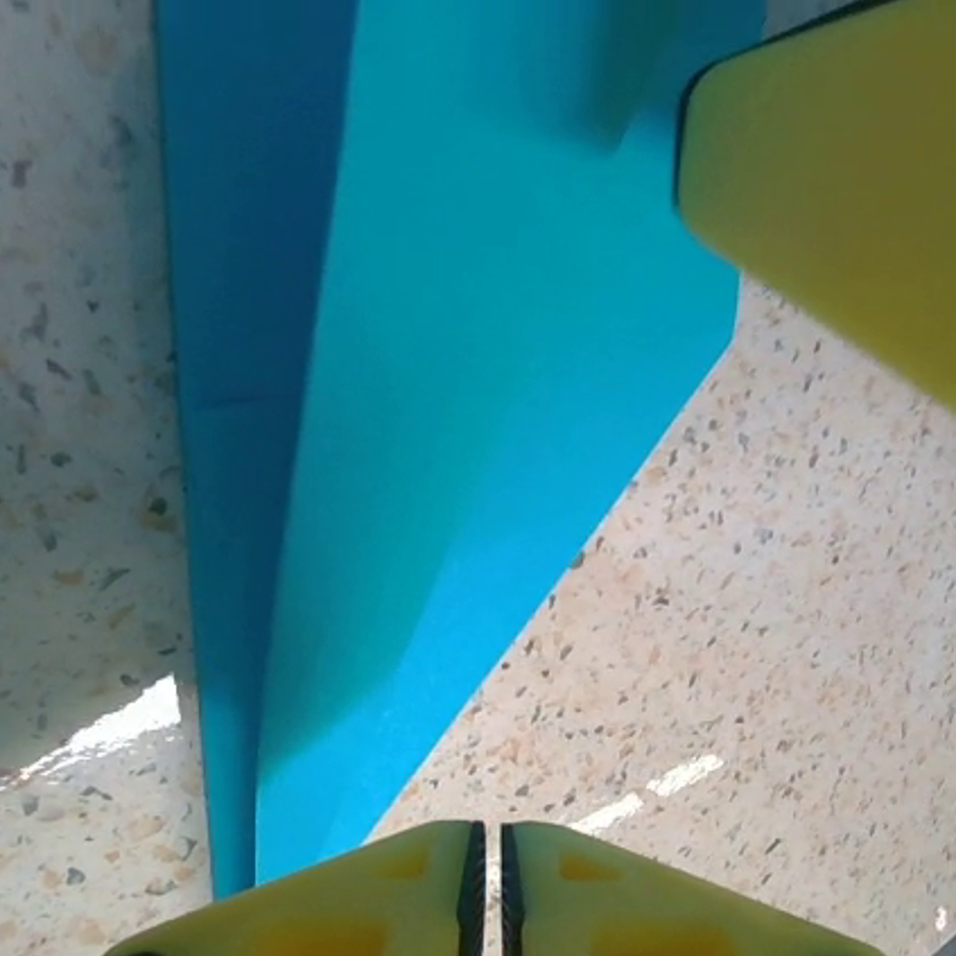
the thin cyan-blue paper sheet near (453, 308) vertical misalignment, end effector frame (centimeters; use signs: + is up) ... 4.7
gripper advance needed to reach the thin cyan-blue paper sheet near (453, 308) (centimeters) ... 5.0
